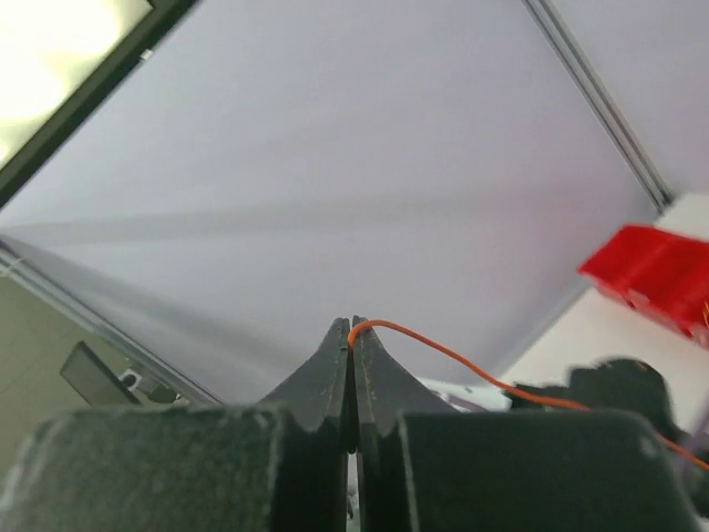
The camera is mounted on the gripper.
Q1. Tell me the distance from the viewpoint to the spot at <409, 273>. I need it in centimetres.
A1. ~92.6 cm

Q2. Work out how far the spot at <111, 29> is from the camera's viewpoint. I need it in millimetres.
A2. ~3460 mm

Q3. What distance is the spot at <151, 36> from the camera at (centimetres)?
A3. ~385.4 cm

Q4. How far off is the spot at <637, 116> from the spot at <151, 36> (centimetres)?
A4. ~424.4 cm

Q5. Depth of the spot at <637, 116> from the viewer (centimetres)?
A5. ~87.3 cm

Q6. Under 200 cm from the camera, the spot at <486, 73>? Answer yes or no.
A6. Yes

